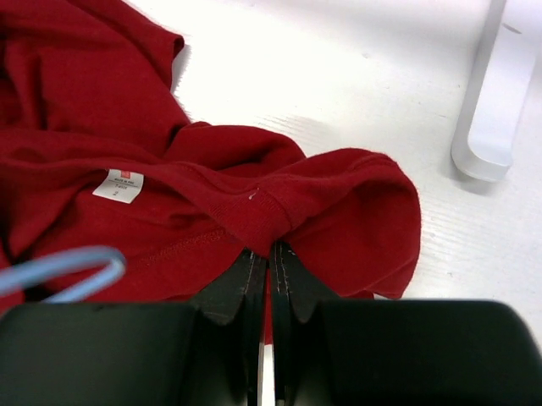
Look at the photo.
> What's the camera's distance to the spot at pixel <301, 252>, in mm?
147
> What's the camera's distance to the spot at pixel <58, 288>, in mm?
206
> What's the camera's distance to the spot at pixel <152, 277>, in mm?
189
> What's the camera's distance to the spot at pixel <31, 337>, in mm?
31
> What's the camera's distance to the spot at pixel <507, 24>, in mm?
213
